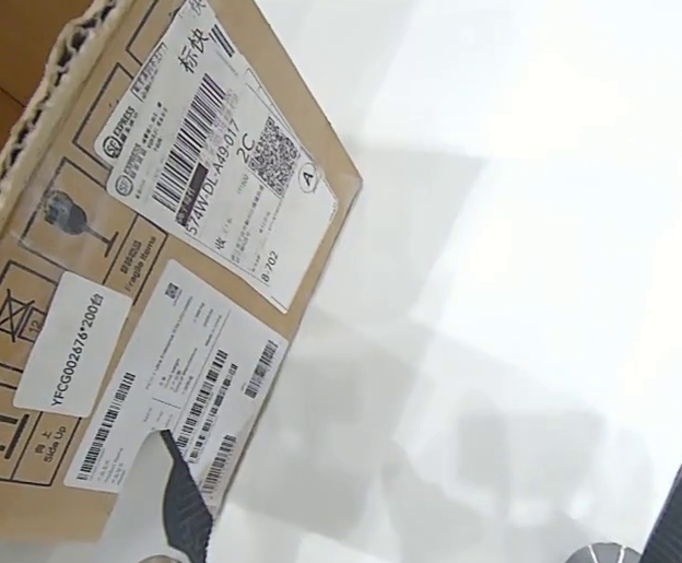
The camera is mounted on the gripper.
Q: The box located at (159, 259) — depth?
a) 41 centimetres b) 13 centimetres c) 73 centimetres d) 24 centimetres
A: d)
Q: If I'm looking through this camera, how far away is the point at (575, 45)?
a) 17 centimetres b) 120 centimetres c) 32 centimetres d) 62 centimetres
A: c)
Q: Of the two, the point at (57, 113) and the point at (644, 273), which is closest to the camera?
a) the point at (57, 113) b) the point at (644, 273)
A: a)
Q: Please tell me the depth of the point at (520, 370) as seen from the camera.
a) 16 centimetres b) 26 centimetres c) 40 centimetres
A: b)
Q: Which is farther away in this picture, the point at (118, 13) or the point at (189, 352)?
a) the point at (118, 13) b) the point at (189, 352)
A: b)
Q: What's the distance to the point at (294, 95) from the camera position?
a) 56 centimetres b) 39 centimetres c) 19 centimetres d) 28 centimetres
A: d)
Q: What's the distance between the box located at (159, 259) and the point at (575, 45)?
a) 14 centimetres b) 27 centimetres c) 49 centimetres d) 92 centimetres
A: b)
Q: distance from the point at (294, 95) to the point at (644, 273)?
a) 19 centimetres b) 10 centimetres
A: a)
